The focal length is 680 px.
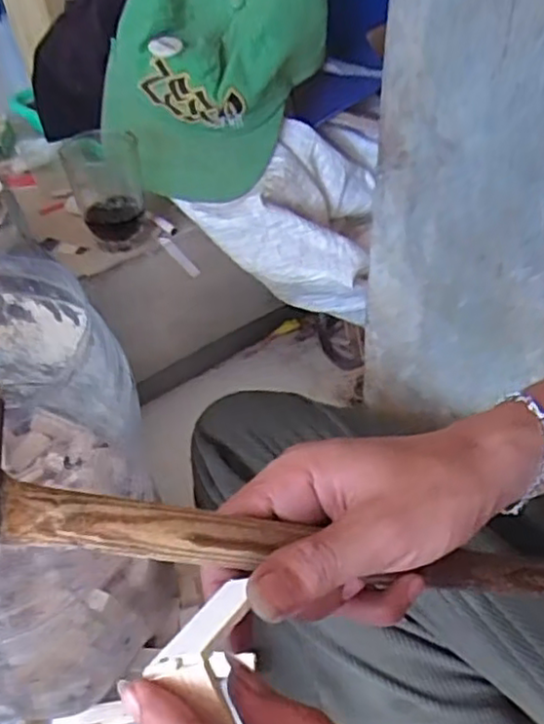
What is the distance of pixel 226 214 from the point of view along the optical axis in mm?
677

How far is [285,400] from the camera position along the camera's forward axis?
1.996 feet

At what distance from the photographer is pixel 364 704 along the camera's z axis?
0.493 m

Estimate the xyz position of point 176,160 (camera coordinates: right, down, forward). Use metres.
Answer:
(-0.092, -0.193, 0.669)

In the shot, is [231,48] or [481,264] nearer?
[481,264]

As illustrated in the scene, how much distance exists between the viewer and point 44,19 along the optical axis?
105.9 cm

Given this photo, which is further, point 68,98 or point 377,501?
point 68,98

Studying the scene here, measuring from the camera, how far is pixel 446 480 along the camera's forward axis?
0.899 ft

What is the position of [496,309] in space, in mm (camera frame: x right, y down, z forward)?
(177, -40, 548)

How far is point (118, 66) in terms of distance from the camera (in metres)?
0.655

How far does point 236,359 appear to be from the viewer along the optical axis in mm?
844

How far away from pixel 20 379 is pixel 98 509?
37.3cm

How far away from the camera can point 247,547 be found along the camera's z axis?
25.3 centimetres

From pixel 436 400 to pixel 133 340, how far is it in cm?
31.0

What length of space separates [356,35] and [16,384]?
1.801ft

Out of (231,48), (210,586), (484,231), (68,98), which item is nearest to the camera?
(210,586)

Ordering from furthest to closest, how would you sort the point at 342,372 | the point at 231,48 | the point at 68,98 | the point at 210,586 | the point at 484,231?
the point at 342,372
the point at 68,98
the point at 231,48
the point at 484,231
the point at 210,586

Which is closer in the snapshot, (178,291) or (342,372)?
(178,291)

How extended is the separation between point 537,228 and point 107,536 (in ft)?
1.271

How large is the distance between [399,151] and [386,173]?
0.025 m

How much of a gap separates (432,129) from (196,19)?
25.6cm

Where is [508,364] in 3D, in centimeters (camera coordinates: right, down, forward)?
(19.1, 0.3, 56.0)

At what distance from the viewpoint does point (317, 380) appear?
32.19 inches
